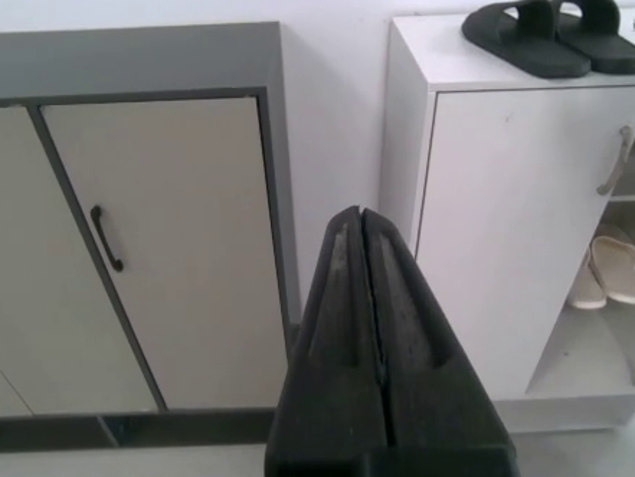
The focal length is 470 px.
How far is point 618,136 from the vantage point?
602mm

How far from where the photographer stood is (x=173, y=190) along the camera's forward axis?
0.64 m

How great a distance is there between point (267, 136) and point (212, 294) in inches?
11.44

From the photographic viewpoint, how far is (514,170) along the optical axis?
0.63 metres

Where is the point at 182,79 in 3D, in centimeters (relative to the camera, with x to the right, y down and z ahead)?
(-16.8, -19.6, 58.5)

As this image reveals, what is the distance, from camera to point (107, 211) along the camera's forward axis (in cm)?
65.1

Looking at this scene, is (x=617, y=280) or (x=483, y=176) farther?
(x=617, y=280)

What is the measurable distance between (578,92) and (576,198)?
0.524 ft

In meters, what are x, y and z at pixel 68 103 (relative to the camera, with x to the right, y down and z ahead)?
(-0.296, -0.161, 0.561)

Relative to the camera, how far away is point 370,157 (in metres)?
0.93

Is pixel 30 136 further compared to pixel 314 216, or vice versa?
pixel 314 216

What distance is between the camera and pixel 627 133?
59.5cm

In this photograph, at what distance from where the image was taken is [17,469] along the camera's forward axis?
102.5cm

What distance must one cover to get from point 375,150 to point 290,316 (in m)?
0.37

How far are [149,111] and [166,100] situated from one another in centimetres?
2.6

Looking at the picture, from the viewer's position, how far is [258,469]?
1.01 metres

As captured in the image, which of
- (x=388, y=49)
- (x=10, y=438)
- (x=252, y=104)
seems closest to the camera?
(x=252, y=104)

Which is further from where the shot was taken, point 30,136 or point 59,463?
point 59,463

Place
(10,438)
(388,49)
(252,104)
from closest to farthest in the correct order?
(252,104)
(388,49)
(10,438)

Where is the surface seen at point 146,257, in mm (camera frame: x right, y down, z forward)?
(-255, 28, 703)

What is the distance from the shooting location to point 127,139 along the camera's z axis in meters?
0.59

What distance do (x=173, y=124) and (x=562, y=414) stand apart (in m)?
1.03

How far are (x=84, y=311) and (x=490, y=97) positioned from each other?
2.256ft
